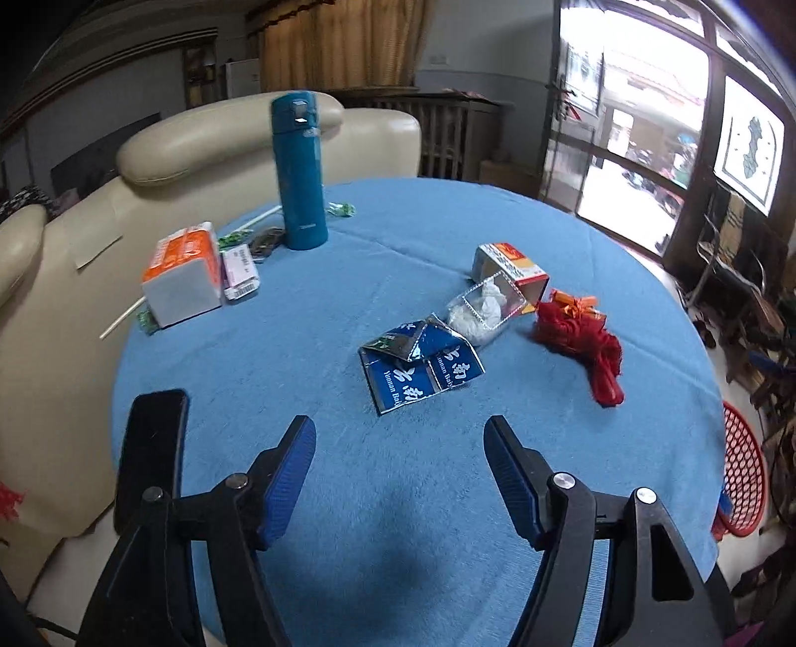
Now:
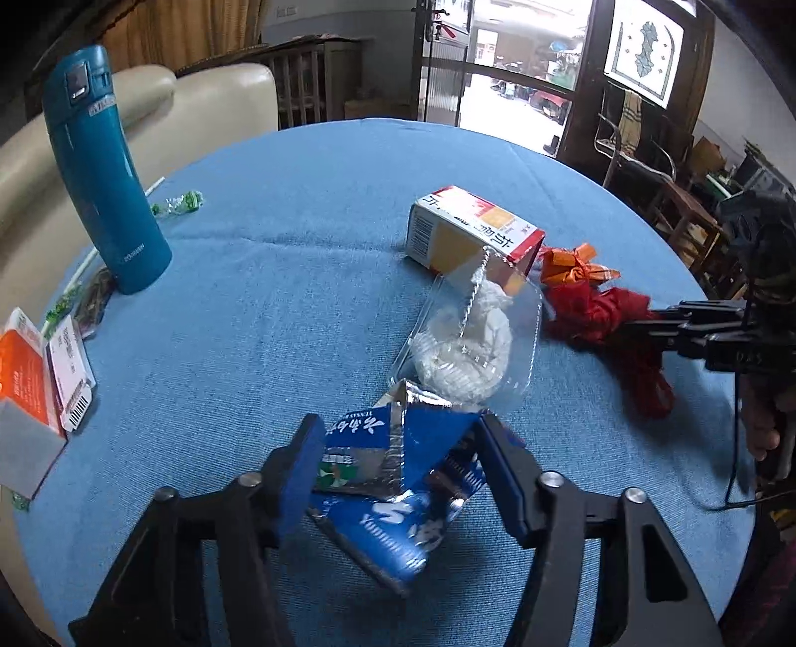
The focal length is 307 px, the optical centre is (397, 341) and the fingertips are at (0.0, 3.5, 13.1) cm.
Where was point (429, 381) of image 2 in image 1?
[451, 324]
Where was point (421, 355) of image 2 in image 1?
[450, 310]
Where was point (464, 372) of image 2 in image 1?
[468, 322]
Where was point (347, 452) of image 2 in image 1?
[394, 334]
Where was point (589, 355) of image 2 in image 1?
[564, 357]
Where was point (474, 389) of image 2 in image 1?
[471, 331]
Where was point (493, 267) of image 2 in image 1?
[500, 280]
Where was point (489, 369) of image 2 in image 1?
[481, 324]
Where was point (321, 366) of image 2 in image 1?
[401, 311]
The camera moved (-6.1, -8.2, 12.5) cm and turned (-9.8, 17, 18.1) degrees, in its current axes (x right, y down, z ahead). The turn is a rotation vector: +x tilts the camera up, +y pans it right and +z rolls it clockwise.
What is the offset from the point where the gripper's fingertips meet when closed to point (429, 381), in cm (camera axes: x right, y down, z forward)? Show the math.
Match in image 1: (451, 324)
Lens distortion: small
With the camera's turn undone = (451, 324) rotated by (9.8, -17, -18.1) degrees = (344, 269)
Shift in y = 269 − 381 = -112 px
Pixels from centre = 269 − 341 = -72 px
Depth = (focal length × move down − pixels from centre × move ahead) / shift = (307 × (-8.2) − (-72) × 12.5) / (-112) = (-2517.4 − (-900)) / (-112) = -1617.4 / (-112) = 14.4 cm
Right of the camera = (x − centre x) × depth / focal length = (429 − 397) × 14.4 / 307 = 1.5 cm
Down from the camera = (y − centre y) × depth / focal length = (381 − 341) × 14.4 / 307 = 1.9 cm
From the fingertips = (right, down, depth) − fingertips = (1.5, 1.9, 14.4) − (0.0, 3.5, 13.1) = (1.5, -1.6, 1.3) cm
Between the fingers? no
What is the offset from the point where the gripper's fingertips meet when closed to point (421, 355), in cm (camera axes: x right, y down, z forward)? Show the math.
Match in image 1: (450, 310)
Lens distortion: small
With the camera's turn undone = (450, 310) rotated by (9.8, -17, -18.1) degrees = (338, 255)
Shift in y = 255 − 355 = -100 px
Pixels from centre = 255 − 341 = -86 px
Depth = (focal length × move down − pixels from centre × move ahead) / shift = (307 × (-8.2) − (-86) × 12.5) / (-100) = (-2517.4 − (-1075)) / (-100) = -1442.4 / (-100) = 14.4 cm
Right of the camera = (x − centre x) × depth / focal length = (421 − 397) × 14.4 / 307 = 1.1 cm
Down from the camera = (y − centre y) × depth / focal length = (355 − 341) × 14.4 / 307 = 0.7 cm
From the fingertips = (right, down, depth) − fingertips = (1.1, 0.7, 14.4) − (0.0, 3.5, 13.1) = (1.1, -2.8, 1.3) cm
Between the fingers? no
